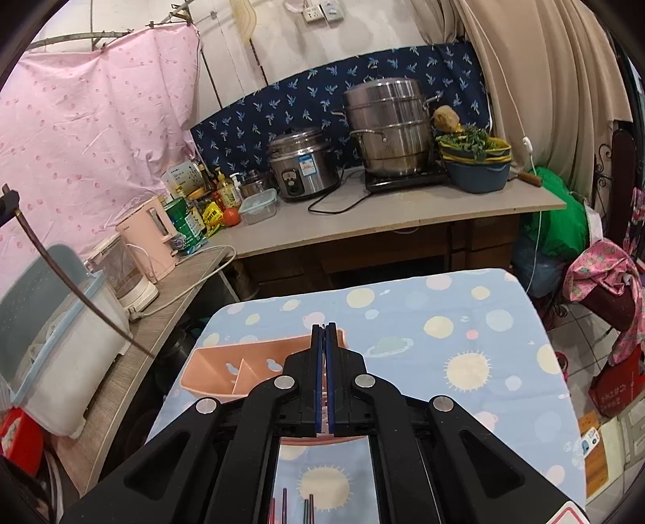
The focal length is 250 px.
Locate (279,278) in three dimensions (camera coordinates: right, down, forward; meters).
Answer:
(-0.163, 0.027, 0.918)

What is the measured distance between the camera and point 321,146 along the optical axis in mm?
840

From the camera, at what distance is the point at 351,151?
107.6 cm

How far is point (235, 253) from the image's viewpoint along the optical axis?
0.711m

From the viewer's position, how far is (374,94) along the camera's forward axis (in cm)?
59.7

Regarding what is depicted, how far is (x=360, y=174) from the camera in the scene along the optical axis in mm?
1030

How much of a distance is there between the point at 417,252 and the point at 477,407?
0.587m

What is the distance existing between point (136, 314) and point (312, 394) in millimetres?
671

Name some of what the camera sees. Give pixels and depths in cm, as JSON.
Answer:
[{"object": "desk", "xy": [463, 322], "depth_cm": 34.4}]

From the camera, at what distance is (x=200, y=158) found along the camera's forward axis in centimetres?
115.0

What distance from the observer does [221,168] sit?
1.196 meters

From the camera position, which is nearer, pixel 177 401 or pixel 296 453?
pixel 296 453

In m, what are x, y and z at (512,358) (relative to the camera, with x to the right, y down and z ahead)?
(0.264, 0.122, 0.260)

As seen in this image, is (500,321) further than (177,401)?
No

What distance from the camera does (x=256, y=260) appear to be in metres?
0.879

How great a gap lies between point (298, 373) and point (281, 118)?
3.871 feet

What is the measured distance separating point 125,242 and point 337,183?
0.797 m

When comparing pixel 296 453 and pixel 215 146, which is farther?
pixel 215 146
